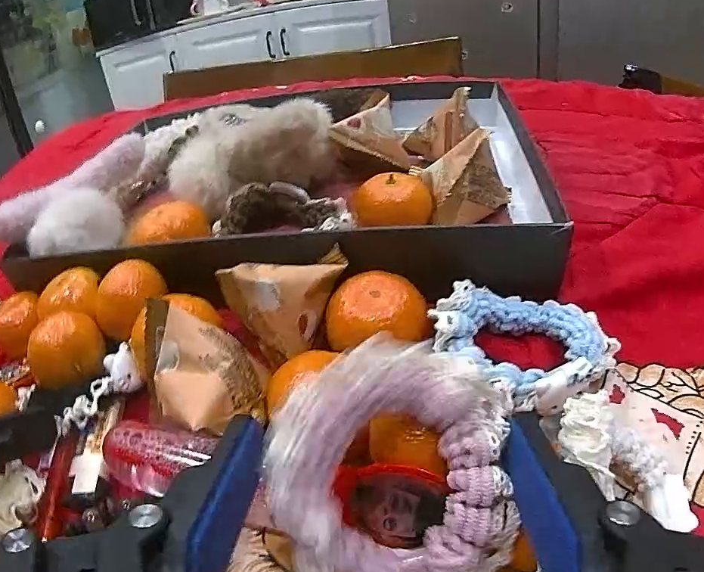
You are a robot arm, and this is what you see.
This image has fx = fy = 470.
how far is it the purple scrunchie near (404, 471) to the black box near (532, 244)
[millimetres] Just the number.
107
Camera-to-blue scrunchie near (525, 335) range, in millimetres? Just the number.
173
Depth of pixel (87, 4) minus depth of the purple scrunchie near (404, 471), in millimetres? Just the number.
1413
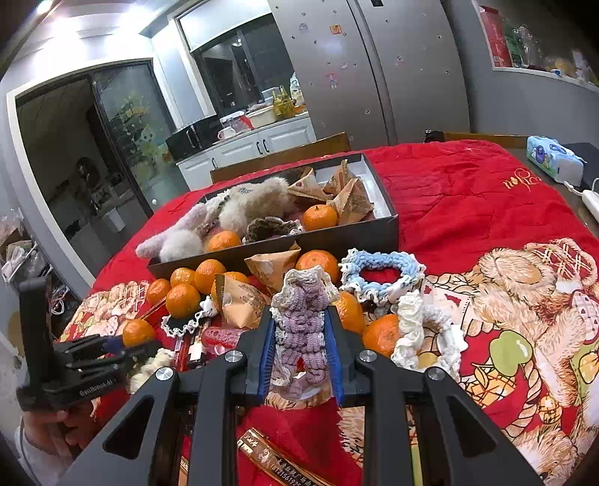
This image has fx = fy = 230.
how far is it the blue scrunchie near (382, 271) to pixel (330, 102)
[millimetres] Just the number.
1135
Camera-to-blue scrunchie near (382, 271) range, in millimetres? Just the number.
192
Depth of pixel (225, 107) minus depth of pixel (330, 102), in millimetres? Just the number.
854
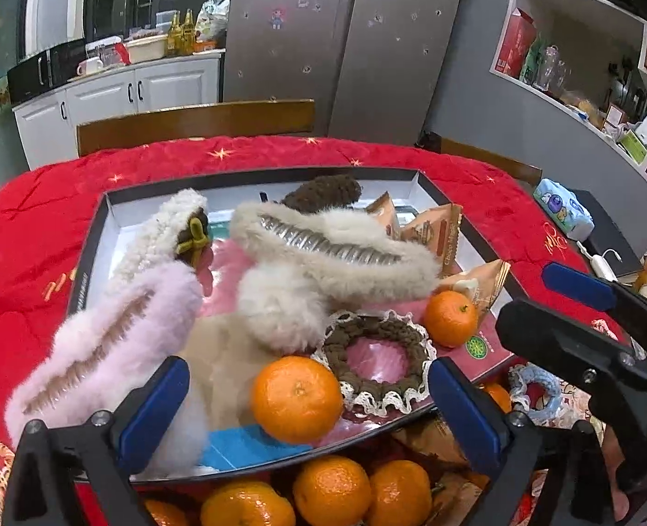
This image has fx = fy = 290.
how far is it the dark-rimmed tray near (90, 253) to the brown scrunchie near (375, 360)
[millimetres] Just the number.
205
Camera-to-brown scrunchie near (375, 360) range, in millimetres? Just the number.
164
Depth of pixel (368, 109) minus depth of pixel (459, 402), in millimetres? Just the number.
985
